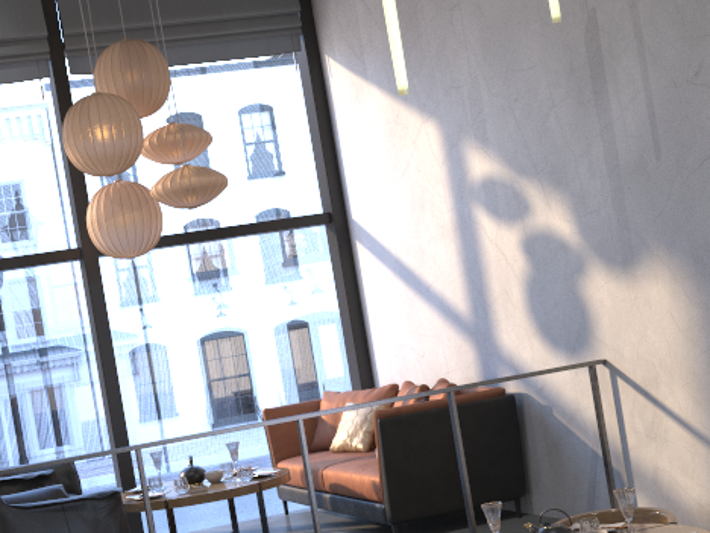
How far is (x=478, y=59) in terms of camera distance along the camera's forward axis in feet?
24.6

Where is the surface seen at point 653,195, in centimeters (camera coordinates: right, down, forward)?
(132, -31, 615)

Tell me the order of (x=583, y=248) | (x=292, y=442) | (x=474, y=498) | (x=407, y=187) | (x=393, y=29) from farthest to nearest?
(x=292, y=442) → (x=407, y=187) → (x=474, y=498) → (x=583, y=248) → (x=393, y=29)

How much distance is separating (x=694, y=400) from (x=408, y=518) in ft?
6.19

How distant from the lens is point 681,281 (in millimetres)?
6029

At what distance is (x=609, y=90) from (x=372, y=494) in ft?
8.43

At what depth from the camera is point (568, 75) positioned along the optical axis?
668cm

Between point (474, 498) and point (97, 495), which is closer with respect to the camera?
point (97, 495)

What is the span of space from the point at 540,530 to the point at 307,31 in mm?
5307

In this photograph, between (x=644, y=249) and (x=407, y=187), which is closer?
(x=644, y=249)

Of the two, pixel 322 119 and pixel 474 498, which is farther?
pixel 322 119

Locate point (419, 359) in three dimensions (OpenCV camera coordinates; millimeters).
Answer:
(417, 605, 8813)

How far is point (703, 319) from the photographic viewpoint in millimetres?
5924

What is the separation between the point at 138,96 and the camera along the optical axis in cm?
804

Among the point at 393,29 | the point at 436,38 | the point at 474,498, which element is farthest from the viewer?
the point at 436,38

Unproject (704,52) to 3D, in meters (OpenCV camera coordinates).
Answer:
(1.41, -0.86, 5.69)

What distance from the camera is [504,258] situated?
7534mm

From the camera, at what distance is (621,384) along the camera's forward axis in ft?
21.6

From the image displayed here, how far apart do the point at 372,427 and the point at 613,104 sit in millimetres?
3051

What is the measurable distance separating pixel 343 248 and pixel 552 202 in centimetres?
289

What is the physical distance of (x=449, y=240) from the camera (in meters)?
8.15

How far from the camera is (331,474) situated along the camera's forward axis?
8066 millimetres

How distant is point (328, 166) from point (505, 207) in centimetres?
247
